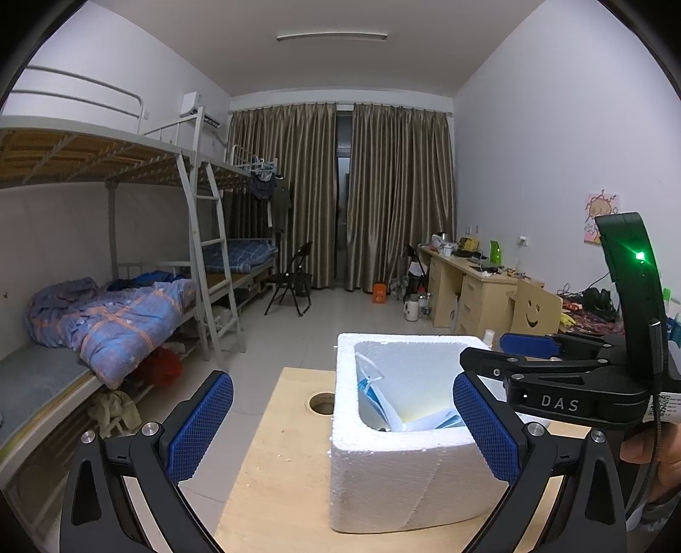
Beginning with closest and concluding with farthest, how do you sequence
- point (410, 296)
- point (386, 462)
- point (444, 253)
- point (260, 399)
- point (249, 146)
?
1. point (386, 462)
2. point (260, 399)
3. point (444, 253)
4. point (410, 296)
5. point (249, 146)

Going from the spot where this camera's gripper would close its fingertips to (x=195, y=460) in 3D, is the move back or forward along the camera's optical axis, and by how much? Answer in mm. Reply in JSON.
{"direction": "back", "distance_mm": 62}

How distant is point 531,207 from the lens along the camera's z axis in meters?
1.59

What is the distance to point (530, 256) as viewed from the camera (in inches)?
65.07

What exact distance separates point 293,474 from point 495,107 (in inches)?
122.79

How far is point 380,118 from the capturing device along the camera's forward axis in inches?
117.36

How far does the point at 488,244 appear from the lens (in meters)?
2.39

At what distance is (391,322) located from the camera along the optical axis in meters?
2.67

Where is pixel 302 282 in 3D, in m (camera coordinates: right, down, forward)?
(-0.477, -0.164, 3.113)

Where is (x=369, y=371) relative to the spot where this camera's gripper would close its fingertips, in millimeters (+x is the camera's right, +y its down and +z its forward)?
(32, 54, 167)

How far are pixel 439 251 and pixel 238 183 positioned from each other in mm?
2372

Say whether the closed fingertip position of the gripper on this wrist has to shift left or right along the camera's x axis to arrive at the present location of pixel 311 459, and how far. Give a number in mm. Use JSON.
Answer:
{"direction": "left", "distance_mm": 40}

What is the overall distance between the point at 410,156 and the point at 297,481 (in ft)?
12.18

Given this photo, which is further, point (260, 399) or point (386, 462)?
point (260, 399)

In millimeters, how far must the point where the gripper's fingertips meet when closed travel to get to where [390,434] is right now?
67

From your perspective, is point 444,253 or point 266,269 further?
point 266,269

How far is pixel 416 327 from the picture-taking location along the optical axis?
2.54 m

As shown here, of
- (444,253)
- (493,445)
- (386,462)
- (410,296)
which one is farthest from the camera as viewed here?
(410,296)

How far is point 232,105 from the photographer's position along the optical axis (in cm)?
297.9

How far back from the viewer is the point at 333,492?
0.16 meters

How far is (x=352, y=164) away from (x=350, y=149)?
12.75 inches

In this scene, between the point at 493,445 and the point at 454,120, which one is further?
the point at 454,120

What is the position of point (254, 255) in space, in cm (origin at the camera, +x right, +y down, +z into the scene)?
(-103.4, -47.1, 294.1)

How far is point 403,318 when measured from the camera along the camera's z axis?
2.77m

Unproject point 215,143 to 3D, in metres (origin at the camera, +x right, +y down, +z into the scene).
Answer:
(-1.776, -2.136, 2.906)

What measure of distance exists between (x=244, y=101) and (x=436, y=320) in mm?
4054

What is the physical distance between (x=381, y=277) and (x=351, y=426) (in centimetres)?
346.6
